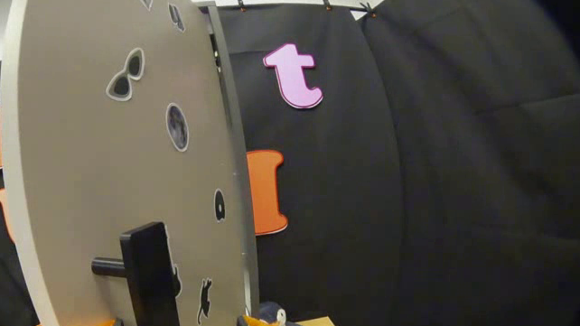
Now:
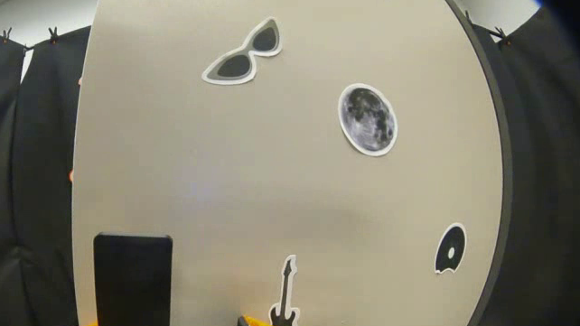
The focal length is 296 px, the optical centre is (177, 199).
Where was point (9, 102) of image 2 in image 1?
out of view
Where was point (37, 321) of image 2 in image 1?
out of view
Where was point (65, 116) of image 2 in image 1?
out of view
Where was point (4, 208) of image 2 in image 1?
out of view
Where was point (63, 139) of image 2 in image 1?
out of view
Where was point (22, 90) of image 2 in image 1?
out of view
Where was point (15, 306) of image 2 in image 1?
out of view
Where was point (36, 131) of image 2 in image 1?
out of view
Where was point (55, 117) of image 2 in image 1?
out of view
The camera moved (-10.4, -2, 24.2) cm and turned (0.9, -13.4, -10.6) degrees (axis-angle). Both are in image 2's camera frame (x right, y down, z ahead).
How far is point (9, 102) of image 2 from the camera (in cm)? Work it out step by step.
Same point in image 1: out of view, so can't triangulate
Estimated depth ≈ 94.9 cm
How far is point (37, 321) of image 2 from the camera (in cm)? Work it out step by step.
Same point in image 1: out of view, so can't triangulate
Estimated depth ≈ 91.0 cm
